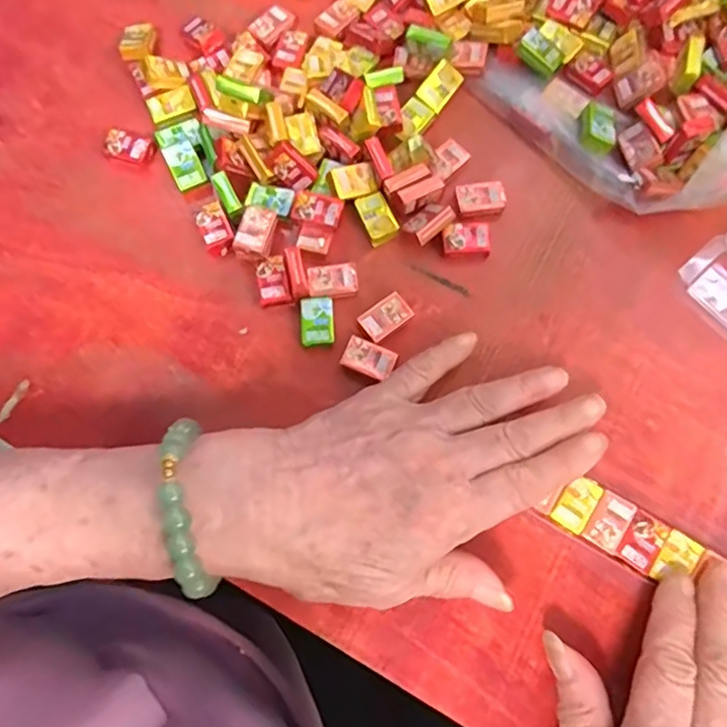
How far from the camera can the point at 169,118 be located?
0.323 m

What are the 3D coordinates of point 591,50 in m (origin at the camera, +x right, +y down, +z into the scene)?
(0.133, -0.182, 0.332)

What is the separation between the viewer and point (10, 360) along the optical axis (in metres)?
0.293

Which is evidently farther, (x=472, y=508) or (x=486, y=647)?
(x=486, y=647)

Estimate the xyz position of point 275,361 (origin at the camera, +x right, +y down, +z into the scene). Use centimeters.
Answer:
(-4.5, -0.1, 29.2)

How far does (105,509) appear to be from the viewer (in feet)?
0.682

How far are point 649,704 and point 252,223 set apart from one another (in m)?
0.274

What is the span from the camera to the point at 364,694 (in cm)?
40.1

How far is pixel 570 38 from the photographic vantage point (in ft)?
1.086

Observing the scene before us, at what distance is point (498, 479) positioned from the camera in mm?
241

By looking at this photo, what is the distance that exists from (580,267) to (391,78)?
0.148 m

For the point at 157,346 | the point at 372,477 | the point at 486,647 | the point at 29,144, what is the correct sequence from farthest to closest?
1. the point at 29,144
2. the point at 157,346
3. the point at 486,647
4. the point at 372,477

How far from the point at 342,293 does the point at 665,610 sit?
0.206 meters

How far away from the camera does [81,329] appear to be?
29.7cm

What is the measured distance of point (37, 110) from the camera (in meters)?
0.333

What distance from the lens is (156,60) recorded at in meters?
0.319

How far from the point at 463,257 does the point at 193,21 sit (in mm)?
214

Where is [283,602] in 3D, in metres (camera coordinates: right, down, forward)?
(-0.037, 0.110, 0.262)

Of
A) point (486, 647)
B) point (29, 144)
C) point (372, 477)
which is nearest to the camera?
point (372, 477)

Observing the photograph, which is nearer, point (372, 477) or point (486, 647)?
point (372, 477)

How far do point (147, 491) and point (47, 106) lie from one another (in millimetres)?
257

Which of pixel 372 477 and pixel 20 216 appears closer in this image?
pixel 372 477

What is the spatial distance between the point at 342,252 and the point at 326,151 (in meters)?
0.059
